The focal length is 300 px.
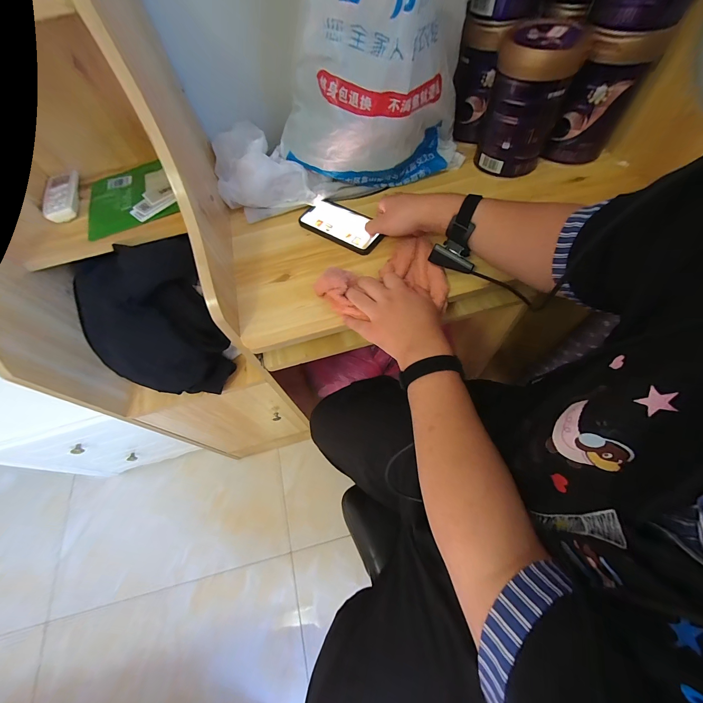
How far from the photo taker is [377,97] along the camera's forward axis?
44.3 centimetres

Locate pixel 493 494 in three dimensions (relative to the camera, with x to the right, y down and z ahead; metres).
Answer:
(0.128, 0.129, 0.270)

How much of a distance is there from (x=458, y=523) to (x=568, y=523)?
11.0cm

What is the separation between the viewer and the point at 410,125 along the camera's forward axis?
0.504m

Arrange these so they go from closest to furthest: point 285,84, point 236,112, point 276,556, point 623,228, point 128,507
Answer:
point 623,228 → point 285,84 → point 236,112 → point 276,556 → point 128,507

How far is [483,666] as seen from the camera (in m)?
0.215

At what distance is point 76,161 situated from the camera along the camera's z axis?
1.935ft

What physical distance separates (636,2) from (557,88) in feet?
0.380

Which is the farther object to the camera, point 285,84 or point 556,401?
point 285,84

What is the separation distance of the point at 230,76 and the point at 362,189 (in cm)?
33.7

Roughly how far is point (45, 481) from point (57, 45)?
143.6 cm

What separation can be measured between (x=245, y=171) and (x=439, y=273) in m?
0.414

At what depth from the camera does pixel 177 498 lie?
1.099 m

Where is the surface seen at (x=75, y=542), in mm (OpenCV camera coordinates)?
(-980, 680, 1065)

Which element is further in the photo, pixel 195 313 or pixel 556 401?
pixel 195 313

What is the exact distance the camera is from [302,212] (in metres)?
0.606

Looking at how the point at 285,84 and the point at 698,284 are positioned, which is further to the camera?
the point at 285,84

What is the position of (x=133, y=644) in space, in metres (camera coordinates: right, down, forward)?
(-0.634, 0.854, 0.873)

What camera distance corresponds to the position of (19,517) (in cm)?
111.9

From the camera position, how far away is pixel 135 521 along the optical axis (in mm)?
1109

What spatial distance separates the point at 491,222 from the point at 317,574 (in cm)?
105.6

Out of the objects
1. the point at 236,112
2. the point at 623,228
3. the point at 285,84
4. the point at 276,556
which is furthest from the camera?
the point at 276,556

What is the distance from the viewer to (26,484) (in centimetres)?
118.1
